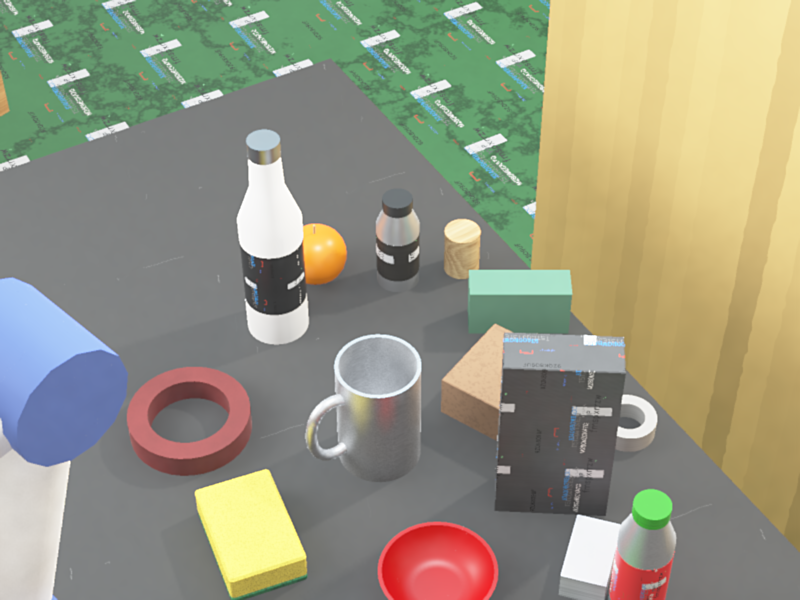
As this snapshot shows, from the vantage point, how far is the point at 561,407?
1.276 m

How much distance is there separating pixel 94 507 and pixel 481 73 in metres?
1.839

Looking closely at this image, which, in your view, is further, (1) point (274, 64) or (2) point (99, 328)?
(1) point (274, 64)

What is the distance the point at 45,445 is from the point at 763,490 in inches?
50.27

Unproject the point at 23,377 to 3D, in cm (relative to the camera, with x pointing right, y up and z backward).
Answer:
(-21.8, -4.5, -90.2)

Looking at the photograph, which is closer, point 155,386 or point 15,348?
point 15,348

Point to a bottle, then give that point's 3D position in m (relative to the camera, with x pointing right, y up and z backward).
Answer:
[644,550], at (0.192, -0.197, -1.222)

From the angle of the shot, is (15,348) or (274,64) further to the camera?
(274,64)

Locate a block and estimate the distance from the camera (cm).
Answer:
[589, 559], 130.6 cm

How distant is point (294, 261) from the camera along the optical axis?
146.2 cm

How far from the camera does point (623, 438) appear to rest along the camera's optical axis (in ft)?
4.639

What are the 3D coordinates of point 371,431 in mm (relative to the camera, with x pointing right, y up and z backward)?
(-25, -115, -1354)

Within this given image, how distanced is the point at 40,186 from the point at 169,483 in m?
0.455

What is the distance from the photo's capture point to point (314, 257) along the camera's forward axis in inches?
60.86

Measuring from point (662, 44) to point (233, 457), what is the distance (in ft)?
2.506

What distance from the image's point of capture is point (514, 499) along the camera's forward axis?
4.473ft

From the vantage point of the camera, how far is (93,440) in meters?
0.960

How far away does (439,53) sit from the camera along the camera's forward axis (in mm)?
3105

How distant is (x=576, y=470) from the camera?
1.331 metres
